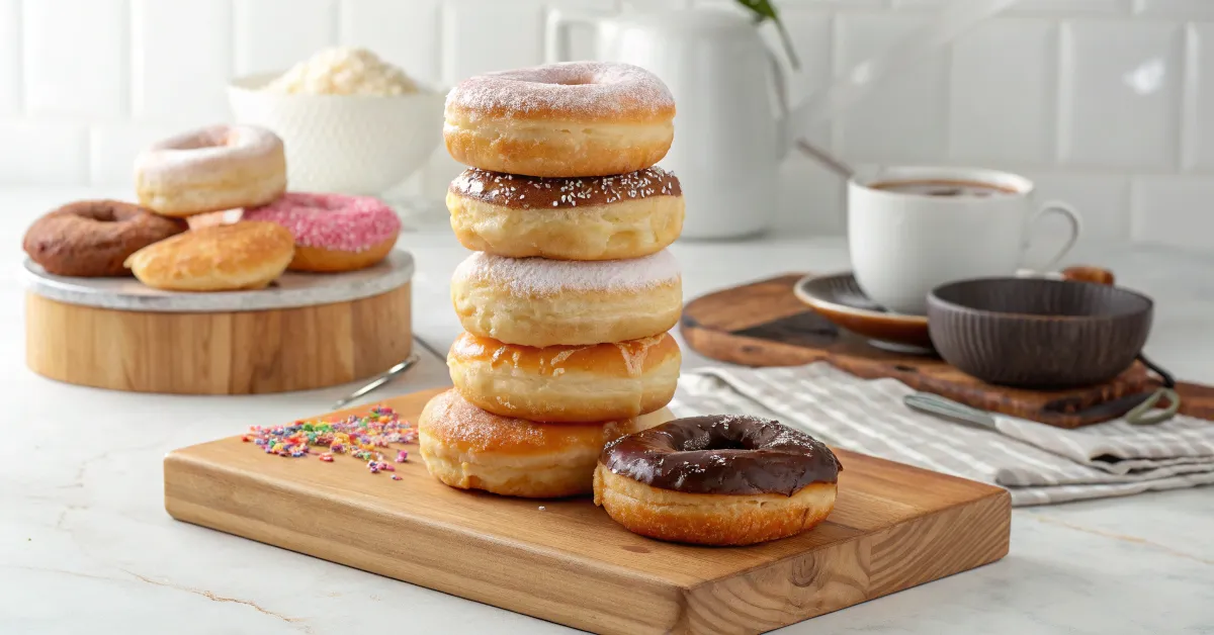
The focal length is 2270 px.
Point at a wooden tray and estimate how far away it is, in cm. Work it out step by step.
Location: (221, 331)
Opposite edges: (28, 338), (407, 327)
Size in the image = sqrt((407 - 28)^2 + (338 - 327)^2) = 379 px
True size ≈ 17.8 cm
Distance from the camera = focal length * true size / size in the image = 2270 * 17.8 / 379 = 106.6 cm
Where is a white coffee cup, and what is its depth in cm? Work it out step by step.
Location: (940, 231)
Opposite edges: (848, 243), (1073, 211)
Size in the image = sqrt((1073 - 848)^2 + (243 - 211)^2) = 227 px
True size ≈ 11.4 cm
Distance from the camera = focal length * true size / size in the image = 2270 * 11.4 / 227 = 114.0 cm
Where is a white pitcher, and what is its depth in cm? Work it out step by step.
Location: (705, 107)
Opposite edges: (644, 15), (771, 221)
Size in the image = sqrt((771 - 644)^2 + (221 - 15)^2) = 242 px
True size ≈ 15.2 cm
Distance from the camera = focal length * true size / size in the image = 2270 * 15.2 / 242 = 142.6 cm
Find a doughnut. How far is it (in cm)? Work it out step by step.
Location: (515, 448)
Opposite edges: (418, 443), (668, 419)
Size in the image = sqrt((668 - 418)^2 + (443 - 419)^2) = 251 px
True size ≈ 9.3 cm
Distance from the camera = focal length * true size / size in the image = 2270 * 9.3 / 251 = 84.1 cm
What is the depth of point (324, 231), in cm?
109.1
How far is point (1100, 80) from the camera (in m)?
1.52
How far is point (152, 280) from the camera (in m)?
1.05
